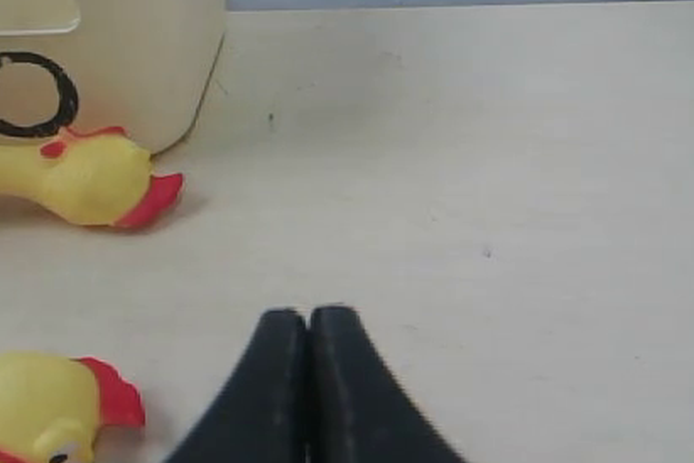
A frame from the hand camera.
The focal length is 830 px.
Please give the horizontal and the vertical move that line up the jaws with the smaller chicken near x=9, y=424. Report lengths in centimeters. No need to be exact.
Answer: left 11, down 13
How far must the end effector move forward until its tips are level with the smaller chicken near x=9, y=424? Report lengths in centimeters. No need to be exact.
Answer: 15
